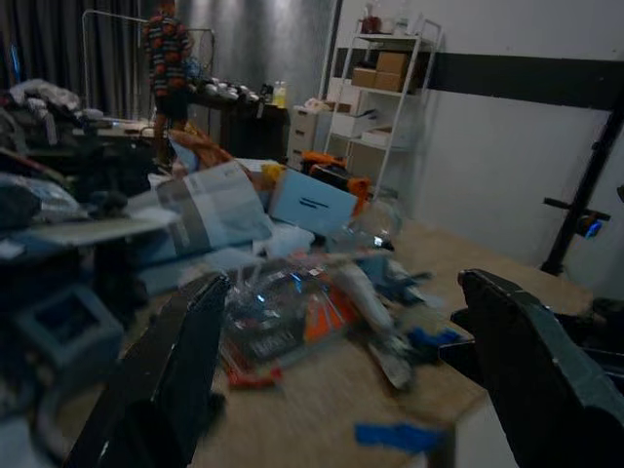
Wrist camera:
what's the real distance the surface at (38,438) to the surface at (499,300)
Answer in meters. No need to be exact. Return JSON.
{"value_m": 0.25}

The surface at (391,359) is how far from the camera? Answer in meters. No need to be exact. Return JSON.
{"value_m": 0.32}

Please report the distance between the lens and the surface at (319,165). Answer in meters. No need to be exact. Return JSON.
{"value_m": 0.70}

i need the depth for the surface at (38,438)
Answer in meters. No need to be exact. Return JSON.
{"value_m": 0.21}

Depth estimate for the surface at (104,169), please. Answer in meters. No need to be exact. Return JSON.
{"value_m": 0.51}

